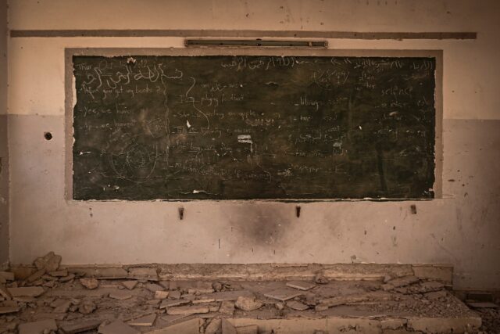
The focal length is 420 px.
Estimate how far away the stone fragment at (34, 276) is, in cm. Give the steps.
Edge pixels: (26, 281), (44, 270)
Actual span ≈ 24.2 cm
Span in pixels = √((44 - 26)² + (281 - 270)²) = 21 px
Distance = focal length · actual span / span in pixels = 420 · 24.2 / 21 = 484.0 cm
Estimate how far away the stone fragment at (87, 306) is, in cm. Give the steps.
Edge pixels: (78, 307), (96, 307)
Actual span ≈ 17.9 cm
Span in pixels = 96 - 78 = 18 px
Distance = focal length · actual span / span in pixels = 420 · 17.9 / 18 = 417.7 cm
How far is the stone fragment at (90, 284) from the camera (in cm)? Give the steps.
Edge pixels: (80, 282), (99, 282)
Actual span ≈ 21.1 cm
Span in pixels = 99 - 80 = 19 px
Distance = focal length · actual span / span in pixels = 420 · 21.1 / 19 = 466.4 cm
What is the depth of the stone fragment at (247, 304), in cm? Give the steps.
Edge pixels: (234, 303), (263, 305)
Actual span ≈ 28.6 cm
Span in pixels = √((263 - 234)² + (305 - 303)²) = 29 px
Distance = focal length · actual span / span in pixels = 420 · 28.6 / 29 = 414.2 cm
